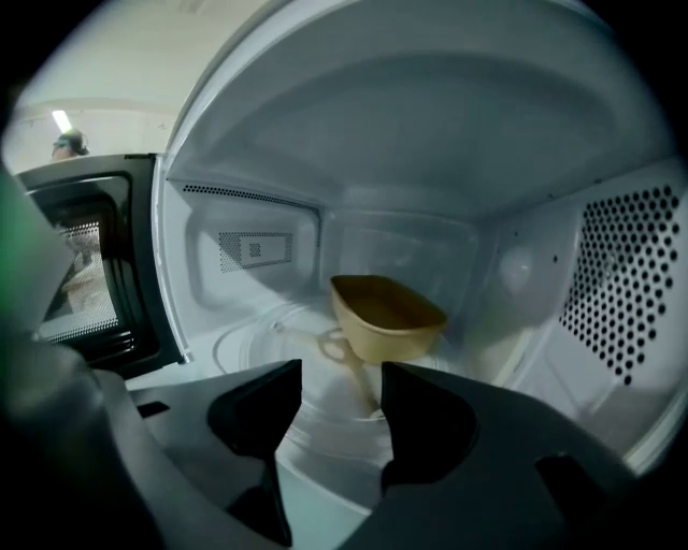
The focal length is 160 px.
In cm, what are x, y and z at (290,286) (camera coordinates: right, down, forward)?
(-10.0, 1.0, 29.6)

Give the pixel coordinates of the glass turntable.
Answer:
(252,348)

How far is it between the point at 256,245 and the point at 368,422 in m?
0.260

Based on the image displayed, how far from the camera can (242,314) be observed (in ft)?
0.674

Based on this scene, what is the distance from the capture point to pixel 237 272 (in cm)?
20.7

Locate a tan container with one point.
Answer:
(386, 317)

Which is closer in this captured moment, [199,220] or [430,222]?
[199,220]

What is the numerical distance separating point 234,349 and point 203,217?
15.3 cm

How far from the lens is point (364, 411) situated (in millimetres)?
112

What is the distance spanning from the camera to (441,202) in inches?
7.24

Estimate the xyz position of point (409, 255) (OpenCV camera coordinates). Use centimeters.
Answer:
(11.0, -4.3, 26.2)

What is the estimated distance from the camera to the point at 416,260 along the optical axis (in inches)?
10.12

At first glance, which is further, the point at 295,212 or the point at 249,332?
the point at 295,212

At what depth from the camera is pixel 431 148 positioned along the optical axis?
101mm

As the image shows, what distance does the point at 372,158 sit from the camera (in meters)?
0.135

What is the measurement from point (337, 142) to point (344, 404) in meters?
0.221

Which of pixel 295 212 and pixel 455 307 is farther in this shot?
pixel 295 212

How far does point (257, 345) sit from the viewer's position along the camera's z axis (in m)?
0.167

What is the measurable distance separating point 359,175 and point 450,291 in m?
0.215
